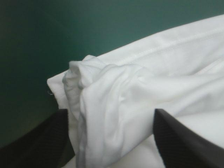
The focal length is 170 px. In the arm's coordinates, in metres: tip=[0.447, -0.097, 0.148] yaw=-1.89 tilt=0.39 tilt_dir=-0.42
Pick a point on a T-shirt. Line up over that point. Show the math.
T-shirt: pixel (168, 70)
Going straight down, the gripper lands at: (109, 106)
Gap right in the image ≈ 0.066 m
Gap up in the image ≈ 0.037 m
Image right, in the arm's axes = (cos(yaw), sin(yaw)) = (cos(-1.89), sin(-1.89)) = (-0.314, -0.949)
Image up, in the arm's axes = (-sin(yaw), cos(yaw)) = (0.949, -0.314)
Move = gap right × image right + gap up × image up = 0.066 × (-0.314, -0.949) + 0.037 × (0.949, -0.314) = (0.014, -0.074) m
Goal = tip + move = (0.447, -0.097) + (0.014, -0.074) = (0.461, -0.171) m
Distance to move = √(0.014² + (-0.074)²) = 0.075 m
Already lined up (within 0.02 m)? 0.075 ≥ 0.02, so no
